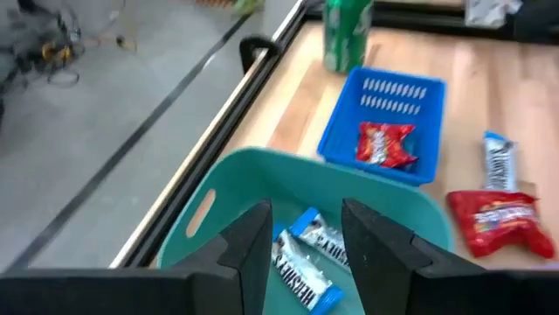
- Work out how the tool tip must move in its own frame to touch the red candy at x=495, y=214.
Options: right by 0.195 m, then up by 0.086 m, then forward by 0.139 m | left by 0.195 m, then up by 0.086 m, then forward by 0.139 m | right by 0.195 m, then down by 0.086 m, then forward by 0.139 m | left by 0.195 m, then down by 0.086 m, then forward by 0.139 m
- right by 0.195 m, then down by 0.086 m, then forward by 0.139 m
